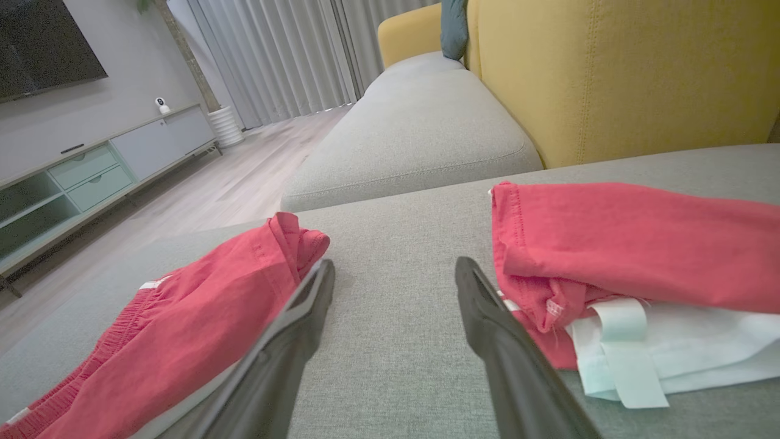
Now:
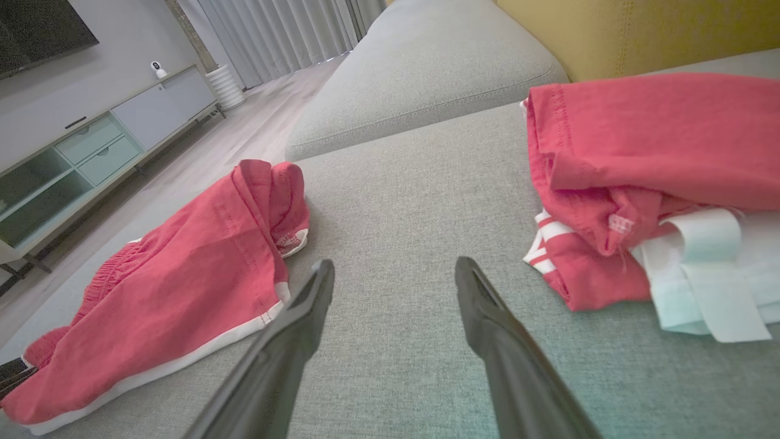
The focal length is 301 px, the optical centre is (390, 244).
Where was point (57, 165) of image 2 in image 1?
[47, 189]
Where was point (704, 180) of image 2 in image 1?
[617, 277]
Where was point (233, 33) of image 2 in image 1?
[238, 79]
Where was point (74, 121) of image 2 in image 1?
[71, 147]
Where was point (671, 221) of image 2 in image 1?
[594, 306]
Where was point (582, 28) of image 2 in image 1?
[549, 117]
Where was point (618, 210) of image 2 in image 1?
[553, 296]
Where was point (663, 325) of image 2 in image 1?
[586, 392]
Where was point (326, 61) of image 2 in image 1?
[324, 111]
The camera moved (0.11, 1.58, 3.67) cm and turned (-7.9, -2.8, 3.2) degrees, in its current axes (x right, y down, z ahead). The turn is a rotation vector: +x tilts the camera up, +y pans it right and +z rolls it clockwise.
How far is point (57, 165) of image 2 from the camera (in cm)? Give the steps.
Same point in image 1: (47, 189)
Lens distortion: too large to triangulate
Depth by eye ~ 160.7 cm
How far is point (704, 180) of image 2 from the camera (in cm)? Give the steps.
Same point in image 1: (617, 277)
Lens distortion: too large to triangulate
Depth by eye ~ 12.0 cm
